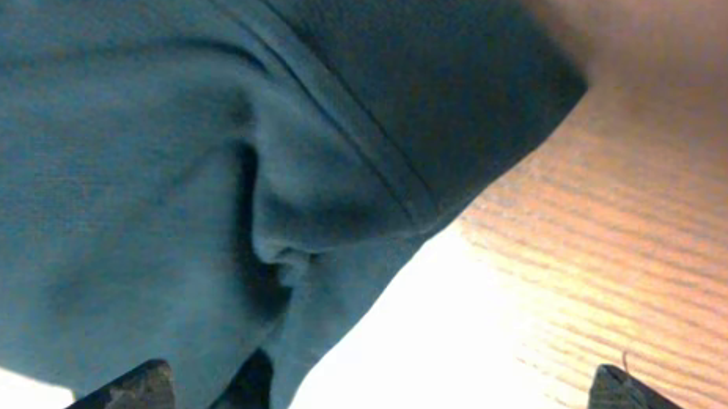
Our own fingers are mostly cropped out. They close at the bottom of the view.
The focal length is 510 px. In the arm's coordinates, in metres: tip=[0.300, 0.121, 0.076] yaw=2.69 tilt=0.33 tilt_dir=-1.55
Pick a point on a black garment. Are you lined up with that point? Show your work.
Black garment: pixel (203, 115)
Going straight down, the gripper lands at: (421, 283)
Gap right in the picture ~ -0.070 m
Gap up in the picture ~ 0.057 m
Picture right, in the arm's axes = (cos(yaw), sin(yaw)) = (cos(2.69), sin(2.69)) = (-0.900, 0.436)
Picture up, in the arm's axes = (-sin(yaw), cos(yaw)) = (-0.436, -0.900)
Move = gap right * picture right + gap up * picture up = -0.070 * (-0.900, 0.436) + 0.057 * (-0.436, -0.900) = (0.038, -0.082) m
Goal = tip + move = (0.300, 0.121) + (0.038, -0.082) = (0.338, 0.039) m
Length of the move = sqrt(0.038**2 + (-0.082)**2) = 0.090 m
Lined up (within 0.02 m)? 0.090 >= 0.02, so no
